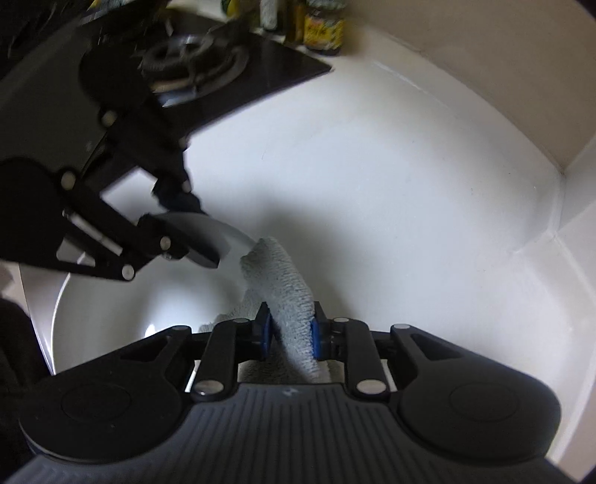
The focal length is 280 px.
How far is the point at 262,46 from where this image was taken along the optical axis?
38.1cm

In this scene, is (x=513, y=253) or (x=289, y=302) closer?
(x=289, y=302)

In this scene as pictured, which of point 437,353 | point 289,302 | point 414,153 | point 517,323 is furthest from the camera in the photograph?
point 414,153

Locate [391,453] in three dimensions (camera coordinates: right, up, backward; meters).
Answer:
(0.016, -0.037, -0.040)

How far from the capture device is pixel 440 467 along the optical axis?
3.5 cm

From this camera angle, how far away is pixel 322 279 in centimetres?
22.1

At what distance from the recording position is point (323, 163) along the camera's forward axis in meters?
0.271

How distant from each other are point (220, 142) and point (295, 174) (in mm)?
98

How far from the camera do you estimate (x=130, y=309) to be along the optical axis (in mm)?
206

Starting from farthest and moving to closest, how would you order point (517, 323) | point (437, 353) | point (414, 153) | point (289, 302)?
point (414, 153)
point (517, 323)
point (289, 302)
point (437, 353)

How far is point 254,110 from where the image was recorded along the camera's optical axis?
1.002 feet

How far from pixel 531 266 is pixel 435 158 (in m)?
0.169

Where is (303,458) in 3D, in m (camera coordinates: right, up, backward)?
(0.000, -0.037, -0.041)

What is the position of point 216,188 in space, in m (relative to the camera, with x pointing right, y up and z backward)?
(-0.083, 0.064, -0.253)

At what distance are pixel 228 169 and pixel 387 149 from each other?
0.176 meters

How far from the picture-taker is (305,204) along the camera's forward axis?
0.249m

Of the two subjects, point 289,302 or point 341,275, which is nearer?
point 289,302

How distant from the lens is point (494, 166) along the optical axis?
290 mm

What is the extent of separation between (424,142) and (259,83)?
235 mm

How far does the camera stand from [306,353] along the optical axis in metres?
0.109

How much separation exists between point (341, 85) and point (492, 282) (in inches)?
12.62

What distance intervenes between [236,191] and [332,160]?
0.336 feet
